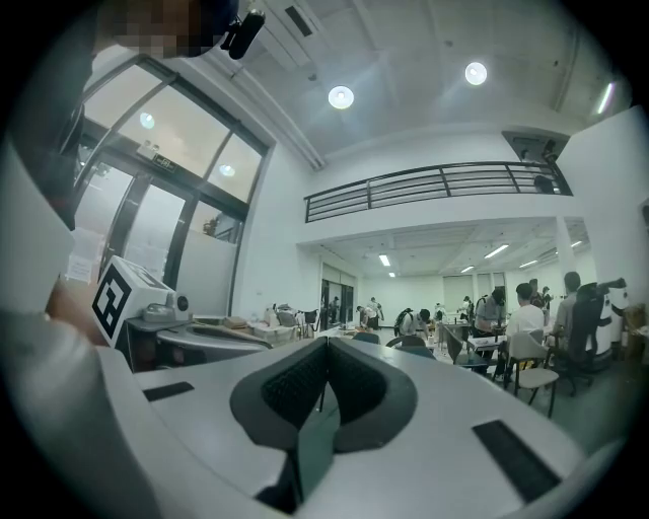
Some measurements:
- am i right that the spot at pixel column 204, row 260 is further from camera than the spot at pixel column 277, row 152
Return a boolean.
- False
- What's the camera depth reading for the spot at pixel column 427, row 276? Report lengths in feet. Say it as you would aloud.
- Twenty-one feet.
- Tell me which of the spot at pixel column 188, row 211 and the spot at pixel column 438, row 293 is more distant from the lens.
- The spot at pixel column 438, row 293.
- Camera-to-spot at pixel column 248, row 270 range? Report lengths in feet. Say it as you would aloud.
- Eight feet.
- What's the depth to the spot at pixel column 392, row 289? Report lengths in feet. Say it as you would aloud.
- Twenty-three feet.
